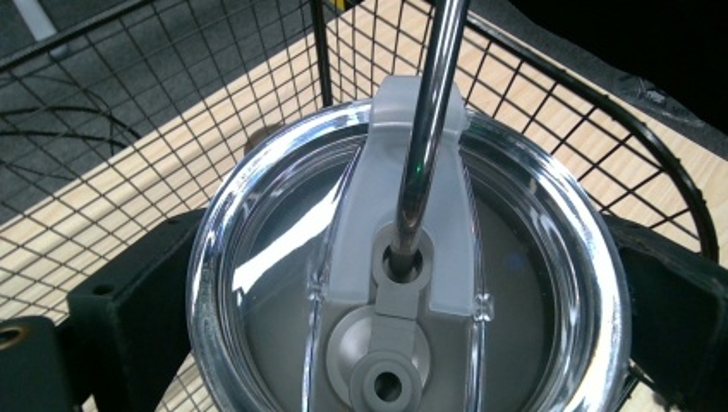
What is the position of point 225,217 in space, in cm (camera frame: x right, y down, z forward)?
(-3.1, 0.2, 8.3)

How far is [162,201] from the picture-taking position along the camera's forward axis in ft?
0.917

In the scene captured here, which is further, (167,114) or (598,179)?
(167,114)

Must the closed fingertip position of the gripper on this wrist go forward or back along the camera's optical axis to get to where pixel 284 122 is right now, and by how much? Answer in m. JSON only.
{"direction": "forward", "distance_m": 0.202}

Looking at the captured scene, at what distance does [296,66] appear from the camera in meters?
0.346

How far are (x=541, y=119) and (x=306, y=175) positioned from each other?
294 mm

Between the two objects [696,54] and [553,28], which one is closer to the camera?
[696,54]

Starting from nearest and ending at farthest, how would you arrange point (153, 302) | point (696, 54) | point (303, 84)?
point (153, 302), point (303, 84), point (696, 54)

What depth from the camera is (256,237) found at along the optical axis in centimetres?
8.7

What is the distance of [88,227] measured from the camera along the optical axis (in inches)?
10.52

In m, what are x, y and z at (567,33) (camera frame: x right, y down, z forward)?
(0.646, -0.549, 1.175)

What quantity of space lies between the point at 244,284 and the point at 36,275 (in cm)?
26.0

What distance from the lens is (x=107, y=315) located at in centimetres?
5.7

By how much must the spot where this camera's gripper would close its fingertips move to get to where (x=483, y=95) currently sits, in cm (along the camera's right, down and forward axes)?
(9.9, -10.9, 22.5)

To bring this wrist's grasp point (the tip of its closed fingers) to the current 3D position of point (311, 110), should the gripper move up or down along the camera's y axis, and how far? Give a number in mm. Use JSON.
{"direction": "up", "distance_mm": 91}

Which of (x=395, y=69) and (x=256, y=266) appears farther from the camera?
(x=395, y=69)

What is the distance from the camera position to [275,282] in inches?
3.39

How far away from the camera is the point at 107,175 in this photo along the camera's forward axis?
289 millimetres

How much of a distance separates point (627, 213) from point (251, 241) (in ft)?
0.963

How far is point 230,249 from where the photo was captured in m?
0.083

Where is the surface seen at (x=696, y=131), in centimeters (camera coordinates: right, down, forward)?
(101.2, -22.9, 112.7)

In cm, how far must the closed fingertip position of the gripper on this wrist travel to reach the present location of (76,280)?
24.9

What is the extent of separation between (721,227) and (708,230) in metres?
0.235

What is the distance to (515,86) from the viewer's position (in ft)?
1.115

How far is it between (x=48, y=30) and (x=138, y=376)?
1.694 metres

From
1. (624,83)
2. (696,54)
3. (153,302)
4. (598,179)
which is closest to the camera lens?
(153,302)
